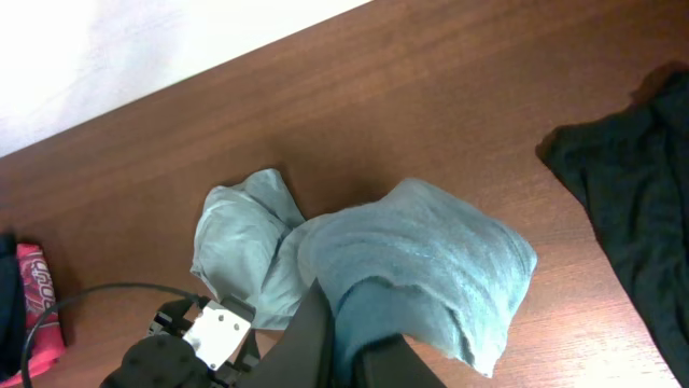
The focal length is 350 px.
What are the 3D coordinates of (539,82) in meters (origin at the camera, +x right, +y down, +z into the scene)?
(0.264, -0.147, 0.462)

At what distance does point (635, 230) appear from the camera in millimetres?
406

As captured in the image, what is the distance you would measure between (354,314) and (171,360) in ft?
0.968

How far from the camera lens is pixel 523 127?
1.506 ft

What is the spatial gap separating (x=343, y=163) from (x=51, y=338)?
55.4 centimetres

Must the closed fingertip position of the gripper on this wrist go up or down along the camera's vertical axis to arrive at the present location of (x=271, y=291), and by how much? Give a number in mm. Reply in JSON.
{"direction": "down", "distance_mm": 99}

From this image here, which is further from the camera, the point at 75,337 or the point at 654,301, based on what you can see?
the point at 75,337

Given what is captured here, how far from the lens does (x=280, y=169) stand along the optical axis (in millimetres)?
533

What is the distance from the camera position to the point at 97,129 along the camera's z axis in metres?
0.628

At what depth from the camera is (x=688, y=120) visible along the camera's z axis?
15.66 inches

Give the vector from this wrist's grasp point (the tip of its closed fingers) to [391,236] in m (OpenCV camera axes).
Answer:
(0.015, -0.022, 0.006)

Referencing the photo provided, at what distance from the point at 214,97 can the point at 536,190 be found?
19.81 inches

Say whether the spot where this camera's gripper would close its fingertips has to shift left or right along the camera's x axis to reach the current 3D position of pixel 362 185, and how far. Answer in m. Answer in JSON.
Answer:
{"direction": "right", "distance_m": 0.030}

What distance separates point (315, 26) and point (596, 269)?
0.516 m

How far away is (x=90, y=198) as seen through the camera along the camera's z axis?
2.009 ft

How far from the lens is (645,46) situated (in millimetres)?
437

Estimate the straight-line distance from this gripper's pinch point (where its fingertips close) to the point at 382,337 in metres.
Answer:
0.029

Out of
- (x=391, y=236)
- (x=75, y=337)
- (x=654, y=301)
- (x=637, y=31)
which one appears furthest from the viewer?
(x=75, y=337)

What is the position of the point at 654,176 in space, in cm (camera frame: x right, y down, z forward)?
(36.8, -2.0, 40.7)

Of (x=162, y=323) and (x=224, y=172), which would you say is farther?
(x=224, y=172)

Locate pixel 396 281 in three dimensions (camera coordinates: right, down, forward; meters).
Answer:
(0.014, 0.023, 0.089)

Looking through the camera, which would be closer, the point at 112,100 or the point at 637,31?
the point at 637,31

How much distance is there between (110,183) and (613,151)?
76.0 cm

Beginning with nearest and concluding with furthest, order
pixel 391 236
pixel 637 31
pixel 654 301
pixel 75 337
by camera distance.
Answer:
pixel 391 236
pixel 654 301
pixel 637 31
pixel 75 337

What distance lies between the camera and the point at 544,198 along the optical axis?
442 millimetres

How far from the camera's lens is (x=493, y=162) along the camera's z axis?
1.516ft

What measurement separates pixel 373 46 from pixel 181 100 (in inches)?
13.13
